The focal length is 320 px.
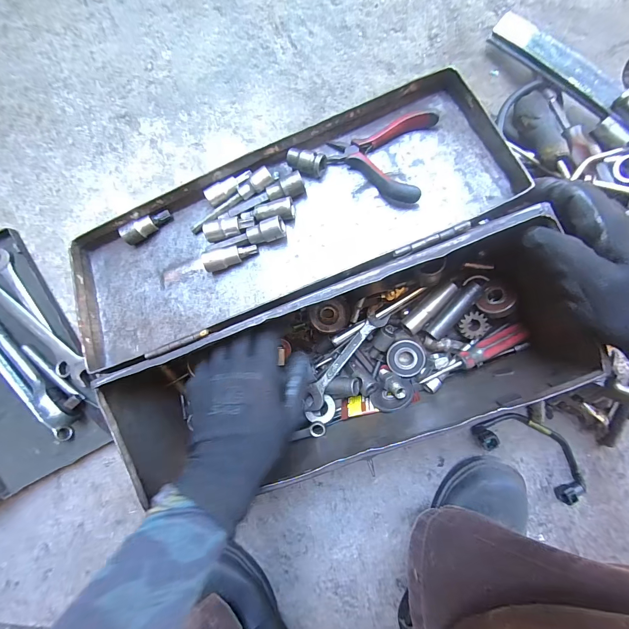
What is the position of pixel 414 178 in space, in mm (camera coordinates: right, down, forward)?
(99, -135, 317)

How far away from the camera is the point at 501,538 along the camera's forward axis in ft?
0.84

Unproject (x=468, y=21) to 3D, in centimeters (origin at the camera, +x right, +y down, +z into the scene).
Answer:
(19.0, -36.0, 39.2)

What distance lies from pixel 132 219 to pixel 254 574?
1.617 ft

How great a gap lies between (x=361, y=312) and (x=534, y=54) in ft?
1.13

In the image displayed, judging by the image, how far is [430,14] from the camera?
39.4 centimetres

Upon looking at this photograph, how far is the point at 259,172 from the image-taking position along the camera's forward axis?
1.080 feet

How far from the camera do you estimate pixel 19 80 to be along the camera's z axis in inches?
17.26

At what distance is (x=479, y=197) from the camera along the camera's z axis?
0.30 metres

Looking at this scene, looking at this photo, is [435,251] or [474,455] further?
[474,455]

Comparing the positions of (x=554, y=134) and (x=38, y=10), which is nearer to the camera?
(x=554, y=134)

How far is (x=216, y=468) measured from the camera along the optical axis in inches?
9.76

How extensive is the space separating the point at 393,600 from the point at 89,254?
611 mm

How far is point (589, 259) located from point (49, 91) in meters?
0.66

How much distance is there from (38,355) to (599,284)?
639mm

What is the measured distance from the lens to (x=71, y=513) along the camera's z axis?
0.48 meters

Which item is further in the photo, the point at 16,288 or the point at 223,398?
the point at 16,288

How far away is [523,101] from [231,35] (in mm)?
370

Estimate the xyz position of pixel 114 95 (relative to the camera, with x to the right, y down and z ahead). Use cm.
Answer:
(-26.9, -29.4, 43.0)

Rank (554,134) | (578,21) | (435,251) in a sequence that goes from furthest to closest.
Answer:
(578,21) → (554,134) → (435,251)

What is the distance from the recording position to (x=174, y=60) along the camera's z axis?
41.9 cm

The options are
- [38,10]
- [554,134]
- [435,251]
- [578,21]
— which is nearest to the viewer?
[435,251]

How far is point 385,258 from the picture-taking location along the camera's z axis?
10.89 inches
